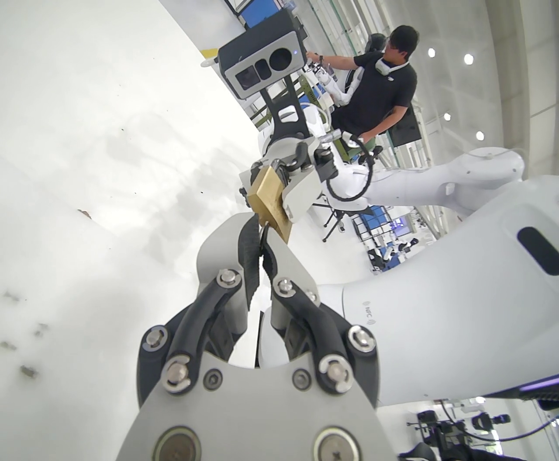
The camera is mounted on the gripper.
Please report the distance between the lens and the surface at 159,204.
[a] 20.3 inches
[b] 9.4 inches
b
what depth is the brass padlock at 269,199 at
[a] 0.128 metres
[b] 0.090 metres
a
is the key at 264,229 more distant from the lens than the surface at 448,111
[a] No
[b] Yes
a
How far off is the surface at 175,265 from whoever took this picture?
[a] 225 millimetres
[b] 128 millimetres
a
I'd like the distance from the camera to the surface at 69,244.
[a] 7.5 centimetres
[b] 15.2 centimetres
b
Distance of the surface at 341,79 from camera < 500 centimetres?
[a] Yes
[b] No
a
